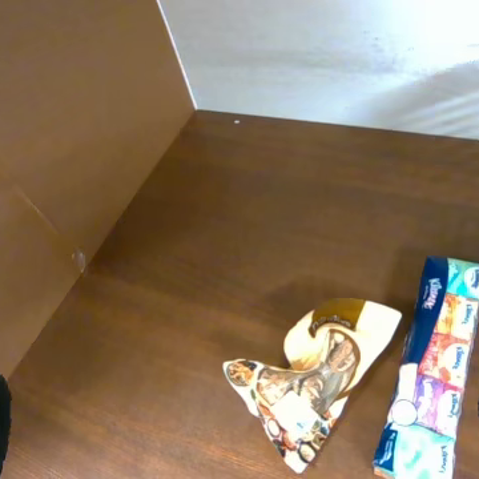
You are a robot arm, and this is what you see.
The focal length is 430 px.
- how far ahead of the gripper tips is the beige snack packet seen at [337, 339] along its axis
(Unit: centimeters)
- The remaining forward travel before the fingers are even with the beige snack packet seen at [337, 339] is 34.2 cm.
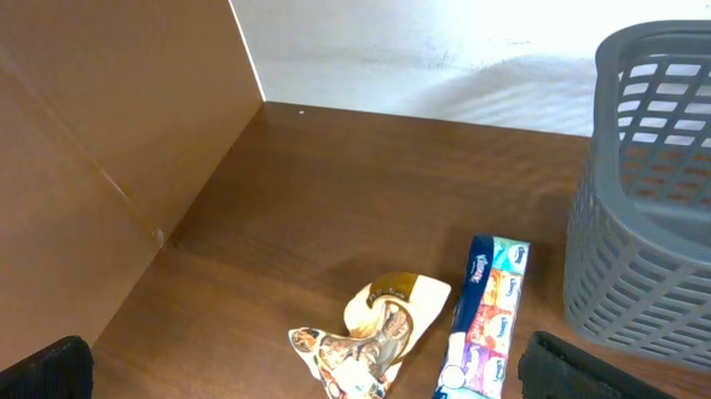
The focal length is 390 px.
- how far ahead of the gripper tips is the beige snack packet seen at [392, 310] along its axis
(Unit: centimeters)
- The remaining forward travel before the fingers are even with the beige snack packet seen at [392, 310] is 34.3 cm.
